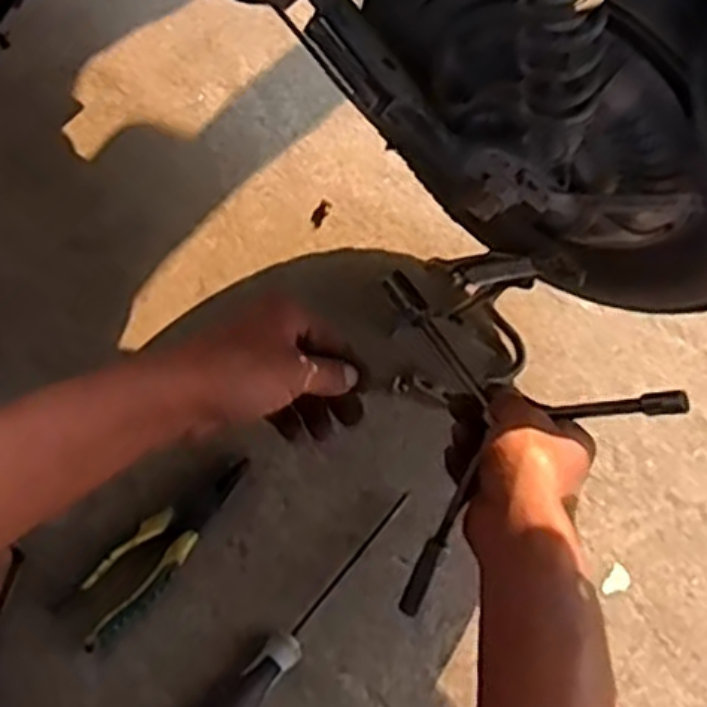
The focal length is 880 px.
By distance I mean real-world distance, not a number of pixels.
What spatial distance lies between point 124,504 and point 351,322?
24.5 centimetres

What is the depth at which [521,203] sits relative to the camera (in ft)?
2.019

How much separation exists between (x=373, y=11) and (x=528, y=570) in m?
0.422

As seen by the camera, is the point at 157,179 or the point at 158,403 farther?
the point at 157,179

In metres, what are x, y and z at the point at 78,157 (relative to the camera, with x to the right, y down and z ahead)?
(-0.265, -0.189, 0.816)

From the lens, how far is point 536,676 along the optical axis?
1.410ft

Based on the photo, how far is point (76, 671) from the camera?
0.684m

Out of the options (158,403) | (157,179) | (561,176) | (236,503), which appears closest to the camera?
(158,403)

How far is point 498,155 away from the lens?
0.591 meters

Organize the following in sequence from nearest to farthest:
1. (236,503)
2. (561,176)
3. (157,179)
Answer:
(561,176), (236,503), (157,179)

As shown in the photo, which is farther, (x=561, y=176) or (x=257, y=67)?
(x=257, y=67)

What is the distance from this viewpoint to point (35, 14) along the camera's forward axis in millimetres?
835

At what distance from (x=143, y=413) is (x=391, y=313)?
0.367m

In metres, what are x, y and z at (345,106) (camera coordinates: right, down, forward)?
(-0.008, -0.248, 0.865)

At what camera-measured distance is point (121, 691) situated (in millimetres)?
686

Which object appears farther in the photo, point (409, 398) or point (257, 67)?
point (257, 67)

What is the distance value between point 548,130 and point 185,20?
49.1 cm

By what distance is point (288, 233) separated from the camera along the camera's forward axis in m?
0.814

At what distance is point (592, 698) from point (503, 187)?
32.4 cm

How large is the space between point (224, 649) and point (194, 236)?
1.157 feet

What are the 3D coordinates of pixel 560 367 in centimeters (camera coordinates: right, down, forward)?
(18.3, 1.0, 81.3)

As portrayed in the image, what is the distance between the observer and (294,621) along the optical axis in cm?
70.8

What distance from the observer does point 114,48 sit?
33.43 inches
